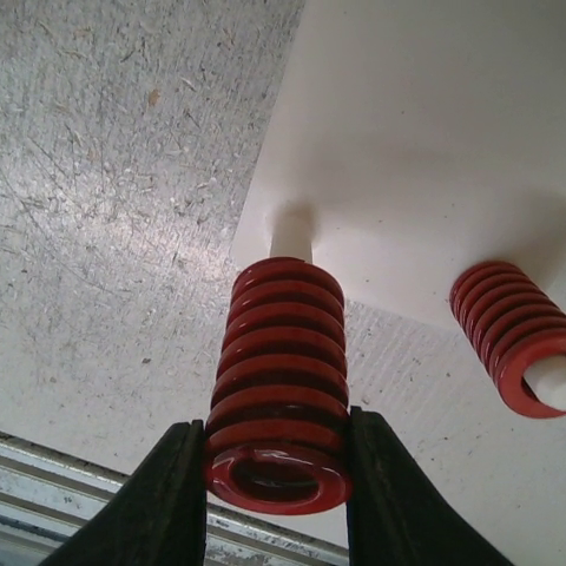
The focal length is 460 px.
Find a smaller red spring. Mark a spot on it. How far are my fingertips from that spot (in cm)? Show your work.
Where the fingertips would meet: pixel (267, 439), depth: about 9.6 cm
Smaller red spring: pixel (514, 327), depth: about 13.5 cm
Ahead = object depth - fingertip depth = 13.5 - 9.6 = 3.9 cm
Right of the fingertips: about 7.4 cm
Down from the fingertips: about -1.9 cm
Total distance = sqrt(ahead^2 + right^2 + down^2) = sqrt(3.9^2 + 7.4^2 + (-1.9)^2) = 8.6 cm
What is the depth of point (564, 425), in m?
0.221
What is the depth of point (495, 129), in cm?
15.1
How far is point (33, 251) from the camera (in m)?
0.196
